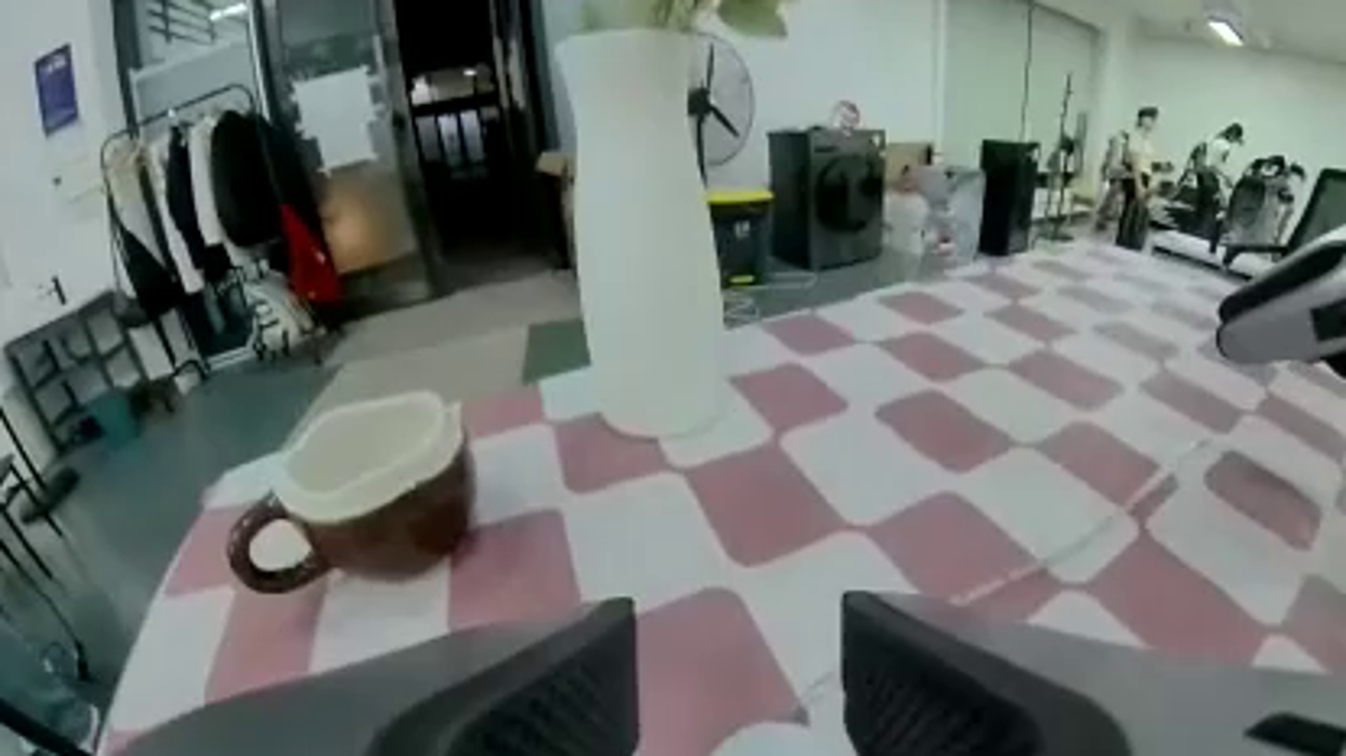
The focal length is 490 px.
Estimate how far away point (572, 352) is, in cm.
212.9
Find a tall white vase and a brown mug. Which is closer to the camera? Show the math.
Tall white vase: pixel (643, 231), depth ≈ 26.2 cm
Brown mug: pixel (377, 485), depth ≈ 18.6 cm
Comparison: 18.6 < 26.2
Closer to the camera: brown mug
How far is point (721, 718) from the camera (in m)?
0.159
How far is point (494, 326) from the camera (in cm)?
242.0
